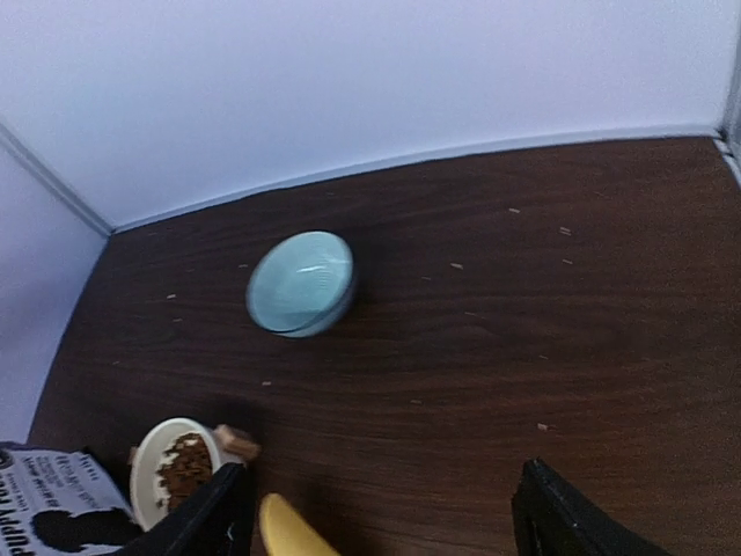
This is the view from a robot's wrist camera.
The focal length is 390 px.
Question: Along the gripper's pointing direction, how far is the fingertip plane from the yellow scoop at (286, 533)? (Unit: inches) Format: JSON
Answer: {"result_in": 3.3}

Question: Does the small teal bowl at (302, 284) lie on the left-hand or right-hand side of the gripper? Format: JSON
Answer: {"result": "left"}

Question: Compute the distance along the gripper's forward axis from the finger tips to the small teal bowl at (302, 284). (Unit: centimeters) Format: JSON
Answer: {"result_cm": 30.2}

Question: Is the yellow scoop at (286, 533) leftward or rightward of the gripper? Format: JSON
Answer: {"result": "left"}

